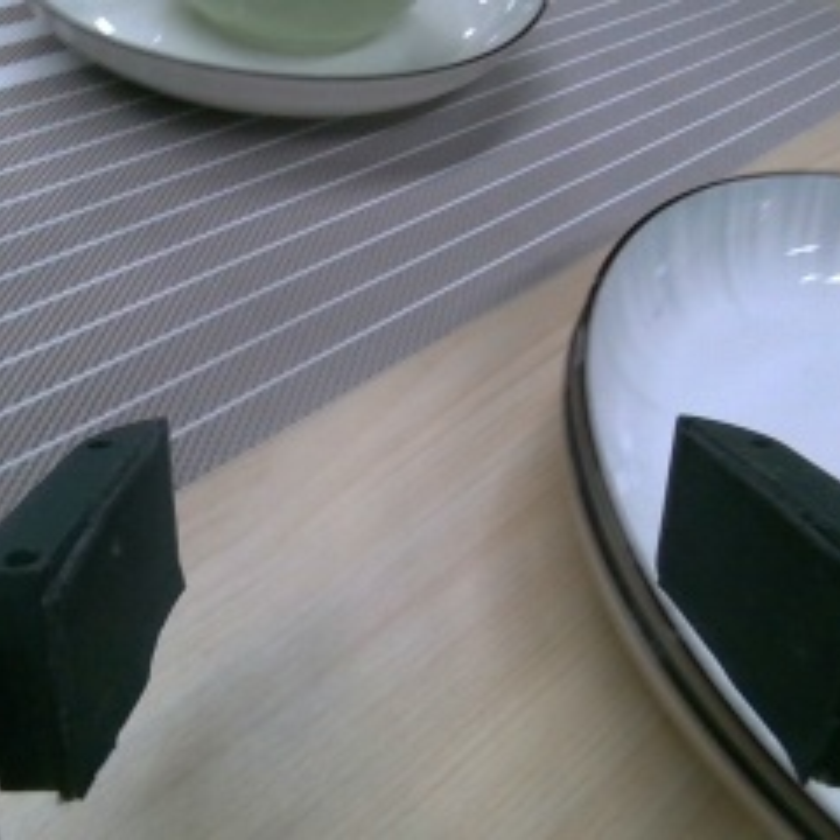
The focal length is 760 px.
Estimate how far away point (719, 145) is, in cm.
26.7
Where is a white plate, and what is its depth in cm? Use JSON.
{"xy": [365, 89], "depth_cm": 20.8}
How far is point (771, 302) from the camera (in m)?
0.194
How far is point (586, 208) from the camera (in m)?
0.236
